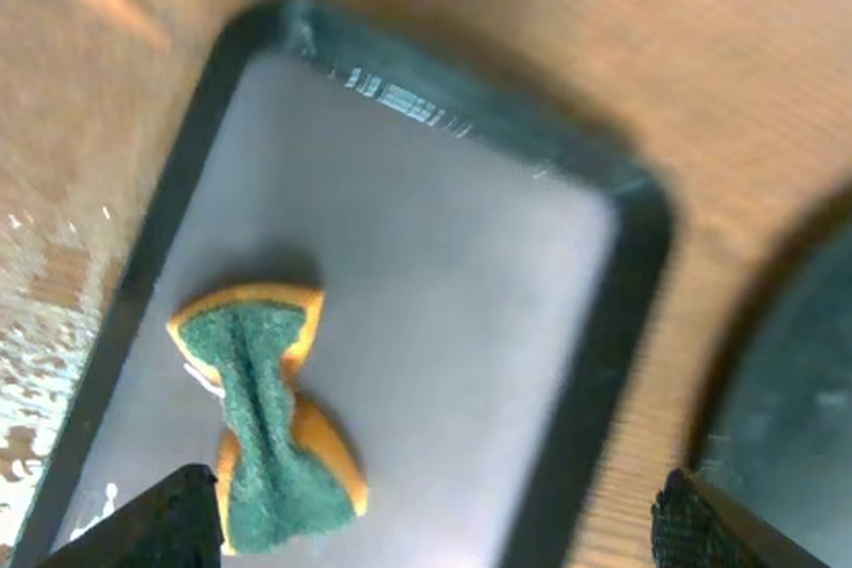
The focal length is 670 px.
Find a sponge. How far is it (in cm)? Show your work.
Pixel: (293, 492)
Edges: (239, 286), (300, 534)
Apparent size = √((300 − 239)² + (534 − 286)²) = 255 px
Actual size ≈ 9.1 cm
Distance from the camera = focal length × actual size ÷ apparent size = 670 × 9.1 ÷ 255 = 23.9 cm
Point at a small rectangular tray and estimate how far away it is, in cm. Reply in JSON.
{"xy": [372, 180], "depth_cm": 26.8}
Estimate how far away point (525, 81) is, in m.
0.290
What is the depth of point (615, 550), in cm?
31.0
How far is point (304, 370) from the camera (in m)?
0.263
